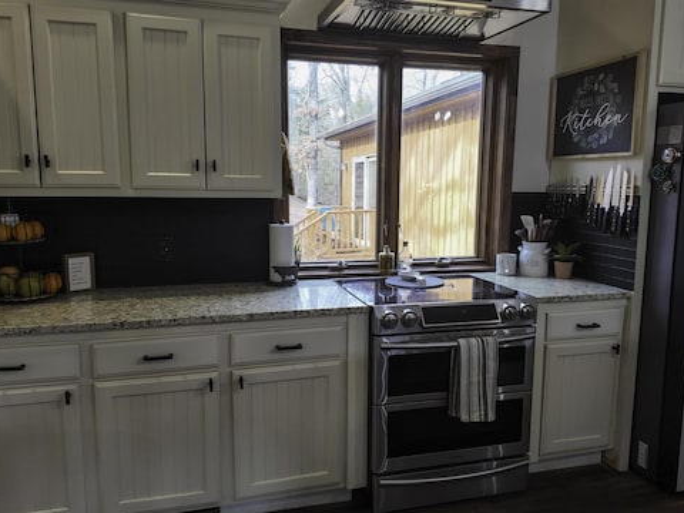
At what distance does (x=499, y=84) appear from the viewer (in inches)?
126

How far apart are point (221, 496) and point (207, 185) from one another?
4.38ft

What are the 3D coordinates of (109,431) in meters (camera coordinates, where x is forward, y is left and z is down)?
(2.12, 0.91, 0.68)

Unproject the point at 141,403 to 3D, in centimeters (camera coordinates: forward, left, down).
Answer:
(214, 79, 58)

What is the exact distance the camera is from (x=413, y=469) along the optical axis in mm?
2418

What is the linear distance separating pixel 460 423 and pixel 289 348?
854mm

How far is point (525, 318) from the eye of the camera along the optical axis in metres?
2.49

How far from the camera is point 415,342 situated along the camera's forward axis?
2.33 meters

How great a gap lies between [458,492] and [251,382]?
3.59 feet

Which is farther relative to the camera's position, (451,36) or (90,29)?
(451,36)

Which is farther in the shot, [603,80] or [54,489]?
[603,80]

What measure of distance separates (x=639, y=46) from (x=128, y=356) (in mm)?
2679

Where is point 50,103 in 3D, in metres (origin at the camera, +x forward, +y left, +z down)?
(2.21, 1.19, -0.62)

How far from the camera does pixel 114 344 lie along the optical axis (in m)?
2.08

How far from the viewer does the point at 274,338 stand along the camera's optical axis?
2.25m

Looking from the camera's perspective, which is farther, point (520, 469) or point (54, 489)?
point (520, 469)

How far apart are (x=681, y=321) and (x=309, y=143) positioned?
6.58ft

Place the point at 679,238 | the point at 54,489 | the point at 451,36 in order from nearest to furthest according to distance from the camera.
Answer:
the point at 54,489 → the point at 679,238 → the point at 451,36

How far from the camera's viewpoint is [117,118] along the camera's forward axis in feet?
7.55

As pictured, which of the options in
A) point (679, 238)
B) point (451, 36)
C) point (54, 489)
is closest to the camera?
point (54, 489)

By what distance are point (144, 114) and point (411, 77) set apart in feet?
5.00

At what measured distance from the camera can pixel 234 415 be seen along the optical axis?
224cm

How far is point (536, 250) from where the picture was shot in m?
3.08
